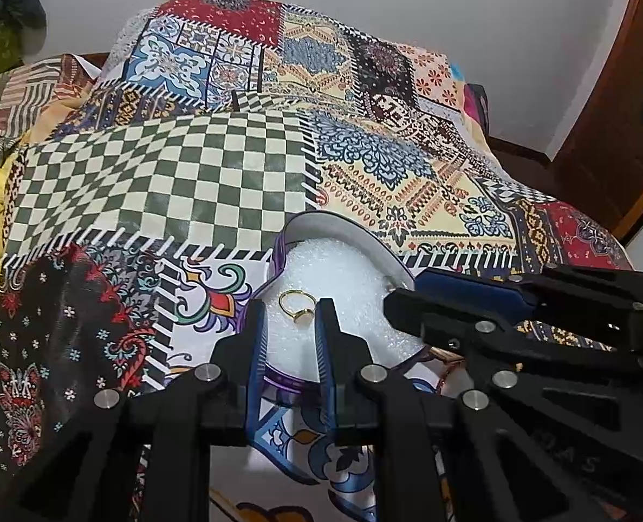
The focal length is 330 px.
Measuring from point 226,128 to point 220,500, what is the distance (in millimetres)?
231

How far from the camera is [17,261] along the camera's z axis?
0.16m

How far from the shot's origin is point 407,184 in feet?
0.79

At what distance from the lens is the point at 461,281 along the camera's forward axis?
5.37 inches

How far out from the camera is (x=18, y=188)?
7.27 inches

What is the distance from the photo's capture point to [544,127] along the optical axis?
167.5 cm

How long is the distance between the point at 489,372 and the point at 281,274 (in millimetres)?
110

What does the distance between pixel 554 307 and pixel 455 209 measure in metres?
0.15

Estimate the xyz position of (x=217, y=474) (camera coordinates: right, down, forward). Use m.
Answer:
(-0.041, 0.092, 0.114)

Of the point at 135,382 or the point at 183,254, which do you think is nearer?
the point at 135,382

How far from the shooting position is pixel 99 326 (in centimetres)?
14.3

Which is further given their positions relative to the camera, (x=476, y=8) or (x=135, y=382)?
(x=476, y=8)

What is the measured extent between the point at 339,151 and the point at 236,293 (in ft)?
0.44

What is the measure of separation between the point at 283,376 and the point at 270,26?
2.071ft

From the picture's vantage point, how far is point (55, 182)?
197 millimetres

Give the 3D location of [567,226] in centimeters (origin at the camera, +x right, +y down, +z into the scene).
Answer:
(27.1, -2.9, 28.9)

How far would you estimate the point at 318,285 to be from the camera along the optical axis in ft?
0.56

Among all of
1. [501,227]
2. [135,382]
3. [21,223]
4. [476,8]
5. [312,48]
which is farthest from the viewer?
[476,8]

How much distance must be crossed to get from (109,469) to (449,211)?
0.25m

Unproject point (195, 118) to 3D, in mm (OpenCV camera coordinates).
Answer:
(-98, -111, 230)

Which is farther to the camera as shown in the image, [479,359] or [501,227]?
[501,227]

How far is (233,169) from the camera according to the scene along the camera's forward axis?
21.1 cm

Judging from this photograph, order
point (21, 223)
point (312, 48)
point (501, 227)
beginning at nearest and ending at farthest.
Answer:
point (21, 223) < point (501, 227) < point (312, 48)
